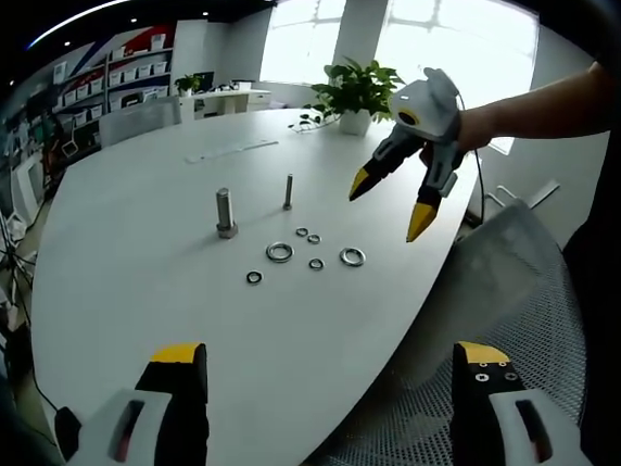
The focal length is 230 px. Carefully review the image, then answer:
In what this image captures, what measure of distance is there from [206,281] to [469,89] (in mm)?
2709

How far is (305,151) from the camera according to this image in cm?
63.8

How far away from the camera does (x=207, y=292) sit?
231 millimetres

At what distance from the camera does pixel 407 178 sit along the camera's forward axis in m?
0.597

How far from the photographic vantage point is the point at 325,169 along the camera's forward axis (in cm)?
54.0

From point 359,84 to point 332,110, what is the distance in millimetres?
167

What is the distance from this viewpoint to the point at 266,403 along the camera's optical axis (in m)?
0.150

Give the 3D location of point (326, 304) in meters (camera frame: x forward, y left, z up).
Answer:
(0.241, -0.017, -0.078)

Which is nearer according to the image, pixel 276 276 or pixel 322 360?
pixel 322 360

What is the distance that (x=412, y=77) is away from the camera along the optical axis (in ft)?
6.487

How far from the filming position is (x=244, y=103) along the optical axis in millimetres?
3024

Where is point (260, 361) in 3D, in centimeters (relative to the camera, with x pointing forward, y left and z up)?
(18.1, 4.7, -11.4)

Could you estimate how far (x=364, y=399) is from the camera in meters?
0.162

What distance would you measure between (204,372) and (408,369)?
196 millimetres

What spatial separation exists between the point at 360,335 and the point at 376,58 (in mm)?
3046

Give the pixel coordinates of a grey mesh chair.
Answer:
(495, 276)

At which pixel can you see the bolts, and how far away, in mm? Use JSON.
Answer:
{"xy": [224, 214], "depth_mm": 289}

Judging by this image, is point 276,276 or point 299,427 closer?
point 299,427

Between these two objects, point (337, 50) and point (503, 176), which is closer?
point (503, 176)

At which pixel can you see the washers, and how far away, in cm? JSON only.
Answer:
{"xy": [280, 251], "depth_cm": 29.8}
